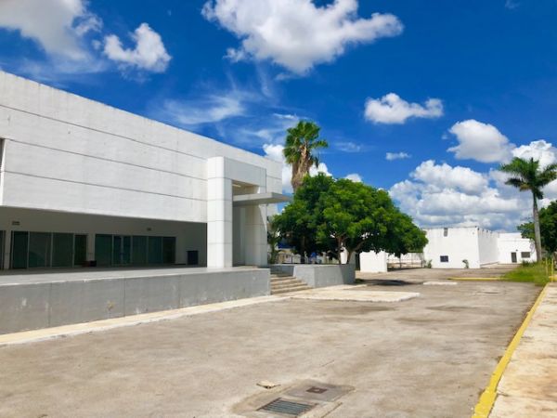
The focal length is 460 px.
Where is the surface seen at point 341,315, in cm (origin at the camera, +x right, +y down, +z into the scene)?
(204, 346, 1505)

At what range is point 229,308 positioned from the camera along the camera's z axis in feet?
56.7

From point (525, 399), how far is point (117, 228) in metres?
23.8

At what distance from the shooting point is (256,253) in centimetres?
2733

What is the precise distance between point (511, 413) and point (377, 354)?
147 inches

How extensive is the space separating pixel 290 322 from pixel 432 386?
7.00 meters

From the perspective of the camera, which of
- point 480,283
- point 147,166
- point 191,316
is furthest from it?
point 480,283

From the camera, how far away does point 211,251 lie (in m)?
23.8

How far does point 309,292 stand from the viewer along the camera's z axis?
24125 millimetres

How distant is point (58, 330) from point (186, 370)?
20.1 feet

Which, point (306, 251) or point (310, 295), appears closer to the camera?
point (310, 295)

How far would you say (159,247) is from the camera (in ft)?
96.6

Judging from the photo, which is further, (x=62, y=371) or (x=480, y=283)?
(x=480, y=283)

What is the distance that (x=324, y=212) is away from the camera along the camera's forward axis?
2752cm

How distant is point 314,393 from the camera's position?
21.7 feet

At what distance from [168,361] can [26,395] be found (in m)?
2.59

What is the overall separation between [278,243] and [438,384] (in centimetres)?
2663

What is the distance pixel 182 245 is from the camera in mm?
30812

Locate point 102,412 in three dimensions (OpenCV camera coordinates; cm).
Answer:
(-222, 258, 584)

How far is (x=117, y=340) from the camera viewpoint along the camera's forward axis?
11031 millimetres

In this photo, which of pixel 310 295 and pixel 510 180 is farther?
pixel 510 180

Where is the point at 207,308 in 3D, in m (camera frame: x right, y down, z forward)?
(-2.63, 3.70, 17.12)

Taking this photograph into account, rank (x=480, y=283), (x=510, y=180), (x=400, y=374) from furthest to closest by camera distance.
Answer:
1. (x=510, y=180)
2. (x=480, y=283)
3. (x=400, y=374)
